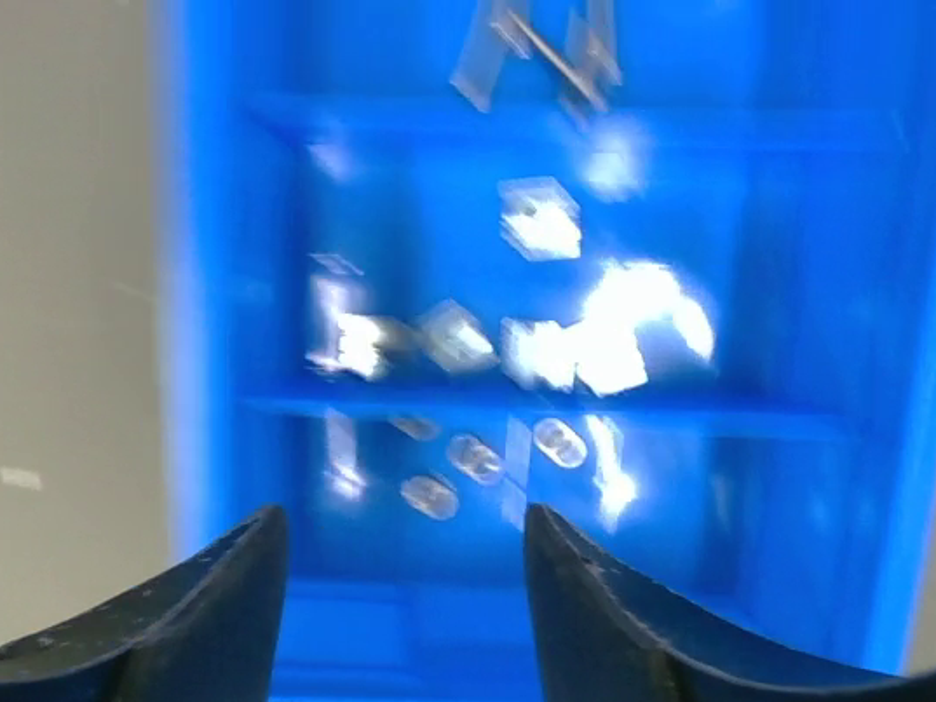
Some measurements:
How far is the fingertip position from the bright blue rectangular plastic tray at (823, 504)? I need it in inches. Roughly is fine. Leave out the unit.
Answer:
6
